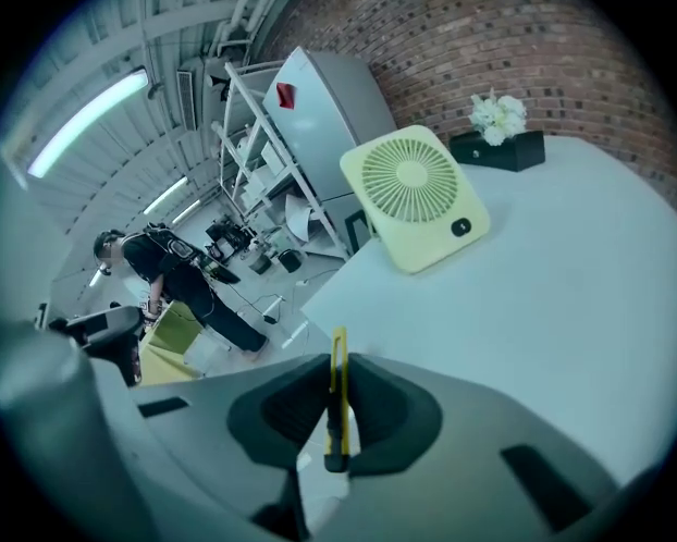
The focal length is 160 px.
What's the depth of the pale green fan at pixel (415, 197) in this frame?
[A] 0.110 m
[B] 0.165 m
B
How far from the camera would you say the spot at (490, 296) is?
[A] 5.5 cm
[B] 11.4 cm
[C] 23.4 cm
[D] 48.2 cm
B
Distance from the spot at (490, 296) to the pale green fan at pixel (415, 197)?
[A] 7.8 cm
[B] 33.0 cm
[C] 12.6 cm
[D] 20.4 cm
C
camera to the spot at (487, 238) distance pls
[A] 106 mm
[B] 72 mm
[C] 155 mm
C
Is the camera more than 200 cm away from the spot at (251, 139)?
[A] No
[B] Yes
A
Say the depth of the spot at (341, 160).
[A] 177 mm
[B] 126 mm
A
